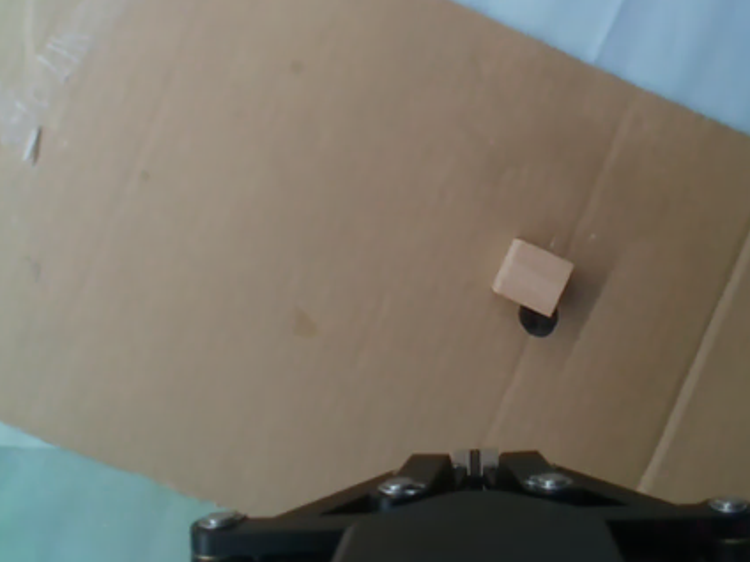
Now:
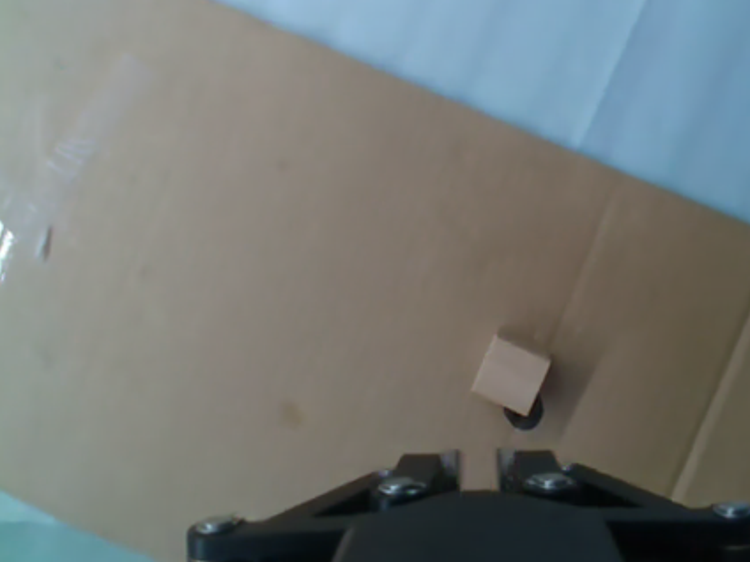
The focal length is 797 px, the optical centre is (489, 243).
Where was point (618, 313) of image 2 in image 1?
[631, 223]
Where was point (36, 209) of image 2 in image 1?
[24, 108]
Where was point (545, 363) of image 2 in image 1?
[569, 265]
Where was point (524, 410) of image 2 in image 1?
[547, 311]
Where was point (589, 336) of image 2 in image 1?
[603, 245]
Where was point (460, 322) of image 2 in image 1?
[477, 231]
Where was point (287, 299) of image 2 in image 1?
[300, 207]
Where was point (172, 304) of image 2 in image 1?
[176, 212]
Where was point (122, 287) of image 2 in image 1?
[122, 193]
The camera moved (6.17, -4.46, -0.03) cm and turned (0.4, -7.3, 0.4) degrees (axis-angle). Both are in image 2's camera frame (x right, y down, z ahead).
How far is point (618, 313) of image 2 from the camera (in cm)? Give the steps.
In image 1: (631, 223)
Lens distortion: small
Corrected for the turn = (631, 223) rotated by (-0.4, 7.3, -0.4) degrees = (739, 227)
Shift in x = 739 - 618 = 121 px
Pixels from centre = 739 - 489 = 250 px
Depth = (focal length * move right - pixels from centre * move ahead) / shift = (797 * 6.17 - 250 * (-0.03)) / 121 = (4917.49 - (-7.5)) / 121 = 4924.99 / 121 = 40.7 cm
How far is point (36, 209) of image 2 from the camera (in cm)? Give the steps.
In image 1: (24, 108)
Lens distortion: small
Corrected for the turn = (24, 108) rotated by (-0.4, 7.3, -0.4) degrees = (151, 125)
Shift in x = 151 - 36 = 115 px
Pixels from centre = 151 - 489 = -338 px
Depth = (focal length * move right - pixels from centre * move ahead) / shift = (797 * 6.17 - (-338) * (-0.03)) / 115 = (4917.49 - 10.14) / 115 = 4907.35 / 115 = 42.7 cm
